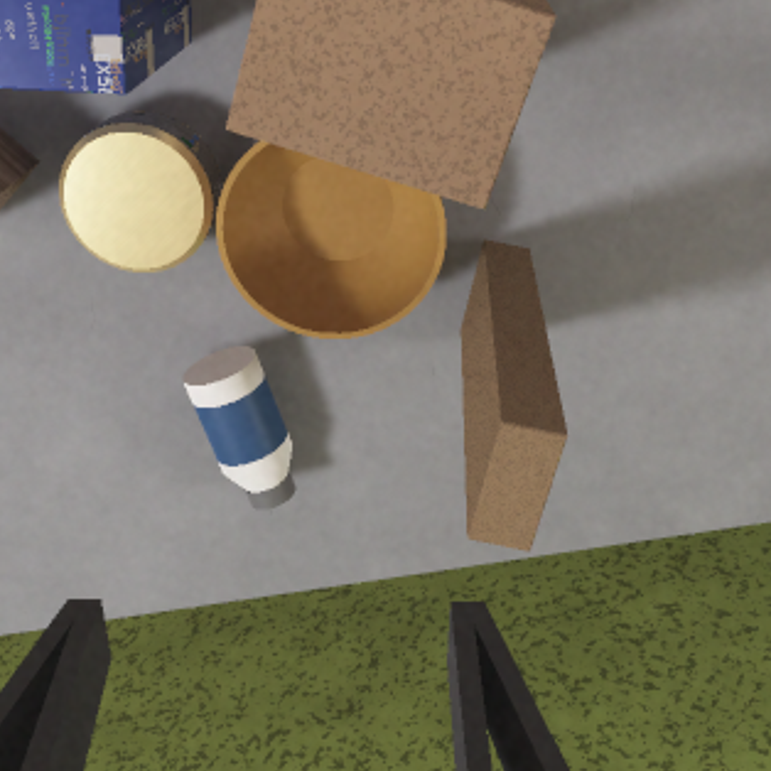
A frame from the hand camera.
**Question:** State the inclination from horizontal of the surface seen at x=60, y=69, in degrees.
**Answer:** 0 degrees

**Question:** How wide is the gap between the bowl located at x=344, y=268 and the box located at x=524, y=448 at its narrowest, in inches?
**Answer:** 0.9 in

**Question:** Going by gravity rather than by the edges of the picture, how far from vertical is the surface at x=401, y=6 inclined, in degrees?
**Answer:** 90 degrees

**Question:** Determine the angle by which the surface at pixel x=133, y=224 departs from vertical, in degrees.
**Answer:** 90 degrees

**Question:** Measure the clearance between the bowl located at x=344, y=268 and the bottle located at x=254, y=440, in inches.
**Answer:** 1.5 in

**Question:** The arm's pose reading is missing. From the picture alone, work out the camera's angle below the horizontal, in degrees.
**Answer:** 62 degrees

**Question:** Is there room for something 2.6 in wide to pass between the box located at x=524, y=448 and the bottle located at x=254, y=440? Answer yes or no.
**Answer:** Yes

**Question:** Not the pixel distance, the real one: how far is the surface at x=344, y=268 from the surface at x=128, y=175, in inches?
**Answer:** 5.2 in

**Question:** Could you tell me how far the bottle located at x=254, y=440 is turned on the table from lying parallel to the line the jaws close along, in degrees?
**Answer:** 72 degrees

